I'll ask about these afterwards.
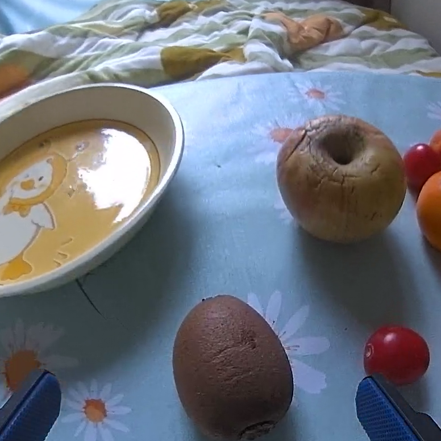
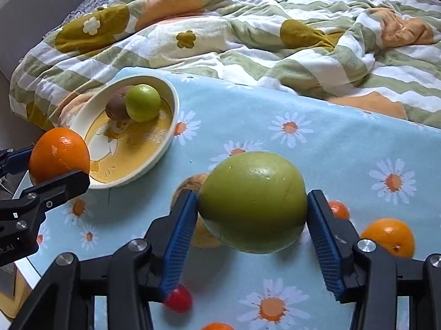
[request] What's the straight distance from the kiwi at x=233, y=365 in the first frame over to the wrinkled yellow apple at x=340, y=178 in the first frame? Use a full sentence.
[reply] The wrinkled yellow apple at x=340, y=178 in the first frame lies at a distance from the kiwi at x=233, y=365 in the first frame of about 9.8 cm.
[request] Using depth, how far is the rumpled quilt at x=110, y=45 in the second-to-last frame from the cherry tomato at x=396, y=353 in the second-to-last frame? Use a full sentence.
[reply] The cherry tomato at x=396, y=353 in the second-to-last frame lies at a distance from the rumpled quilt at x=110, y=45 in the second-to-last frame of about 88.0 cm.
